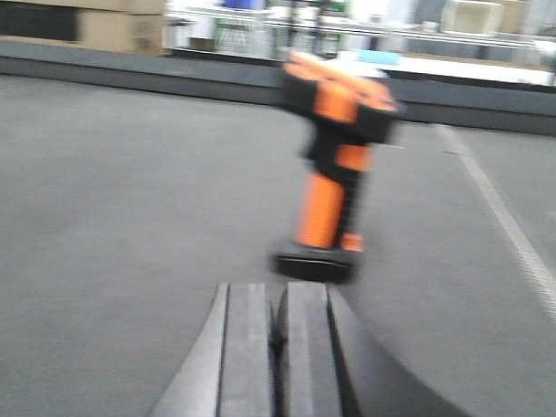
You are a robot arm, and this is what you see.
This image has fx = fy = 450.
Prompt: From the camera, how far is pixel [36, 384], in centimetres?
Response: 27

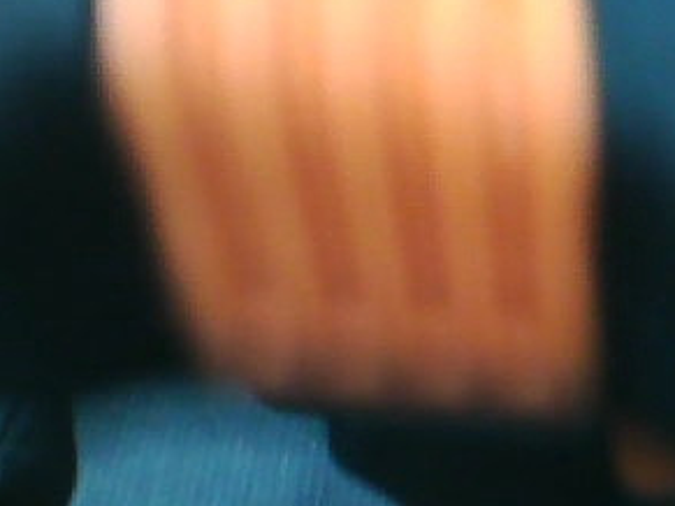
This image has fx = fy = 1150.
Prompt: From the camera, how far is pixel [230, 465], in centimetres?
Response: 22

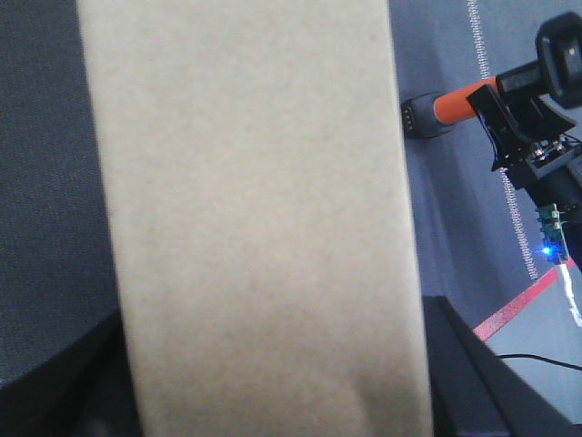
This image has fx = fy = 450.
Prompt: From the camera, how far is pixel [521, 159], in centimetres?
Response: 40

